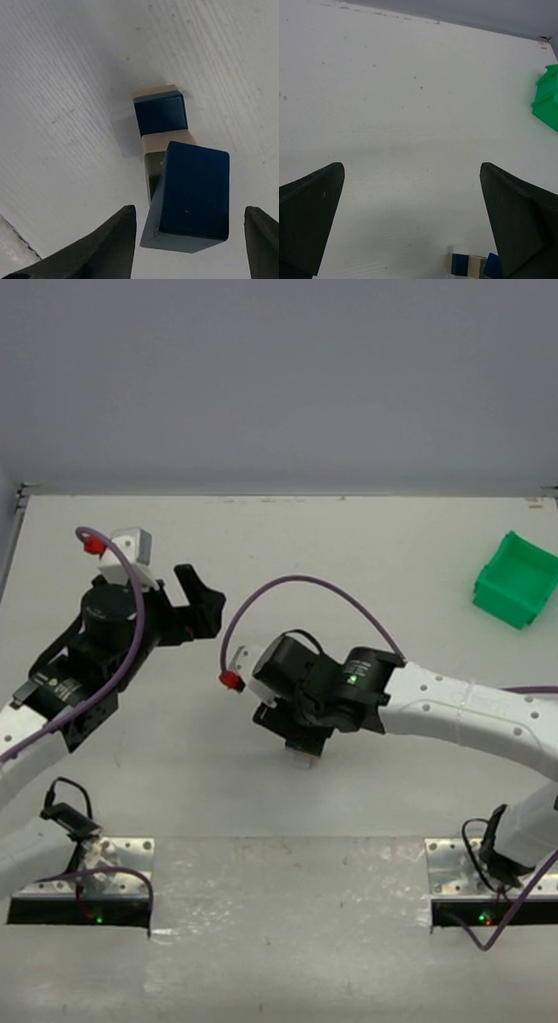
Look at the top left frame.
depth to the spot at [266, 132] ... 10 in.
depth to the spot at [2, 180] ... 10 in.
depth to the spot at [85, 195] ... 11 in.
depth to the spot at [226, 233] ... 5 in.
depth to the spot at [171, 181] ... 5 in.
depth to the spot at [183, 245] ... 6 in.
